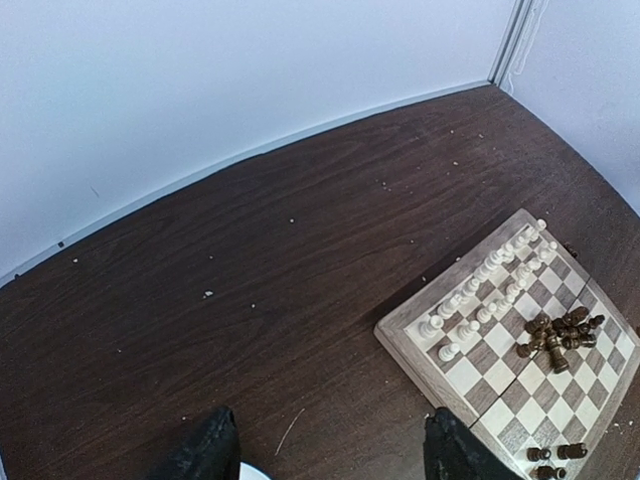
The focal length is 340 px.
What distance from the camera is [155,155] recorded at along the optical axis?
429mm

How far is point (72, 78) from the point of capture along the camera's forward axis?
11.24 inches

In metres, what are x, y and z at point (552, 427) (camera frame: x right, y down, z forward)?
(0.246, 0.197, 0.262)

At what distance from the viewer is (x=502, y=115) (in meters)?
0.606

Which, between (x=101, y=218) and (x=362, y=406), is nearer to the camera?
(x=362, y=406)

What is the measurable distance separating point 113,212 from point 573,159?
83.6cm

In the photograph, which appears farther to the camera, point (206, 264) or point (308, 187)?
point (308, 187)

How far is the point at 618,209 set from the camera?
1.571ft

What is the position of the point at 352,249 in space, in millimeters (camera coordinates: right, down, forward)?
(40, 11, 410)

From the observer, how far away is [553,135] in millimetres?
587

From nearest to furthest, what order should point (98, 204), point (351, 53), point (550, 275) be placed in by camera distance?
point (550, 275), point (98, 204), point (351, 53)

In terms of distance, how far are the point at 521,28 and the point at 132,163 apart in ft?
2.733

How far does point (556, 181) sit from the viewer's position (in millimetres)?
504

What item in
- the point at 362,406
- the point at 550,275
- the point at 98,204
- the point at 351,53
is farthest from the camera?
the point at 351,53

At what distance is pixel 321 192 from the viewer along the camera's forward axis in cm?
45.9

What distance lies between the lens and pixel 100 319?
344mm

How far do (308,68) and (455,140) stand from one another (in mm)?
275

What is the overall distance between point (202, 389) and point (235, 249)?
0.172m

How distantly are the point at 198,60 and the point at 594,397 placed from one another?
628 mm

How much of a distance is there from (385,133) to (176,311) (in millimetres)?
417

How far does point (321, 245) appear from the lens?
411 mm

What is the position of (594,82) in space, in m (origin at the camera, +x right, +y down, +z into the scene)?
(0.573, -0.340, 0.500)
